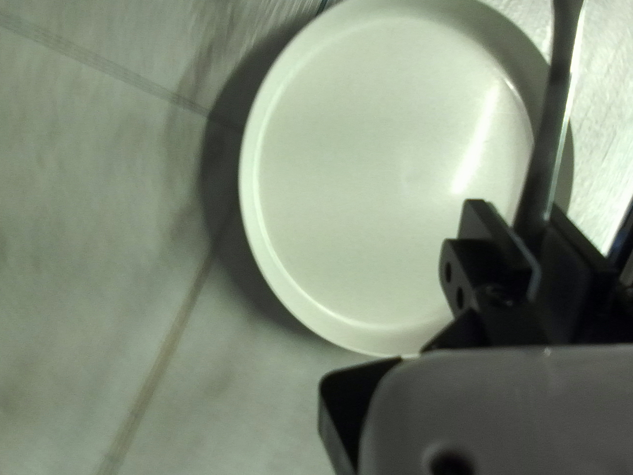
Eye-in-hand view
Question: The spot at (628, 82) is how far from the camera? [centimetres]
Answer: 41.1 cm

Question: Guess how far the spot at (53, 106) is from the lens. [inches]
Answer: 11.5 in

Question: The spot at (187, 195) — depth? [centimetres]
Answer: 32.1 cm

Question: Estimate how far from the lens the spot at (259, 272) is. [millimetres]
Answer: 342 mm

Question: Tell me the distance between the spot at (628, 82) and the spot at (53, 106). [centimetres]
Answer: 42.6 cm

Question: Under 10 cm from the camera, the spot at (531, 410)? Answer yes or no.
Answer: yes

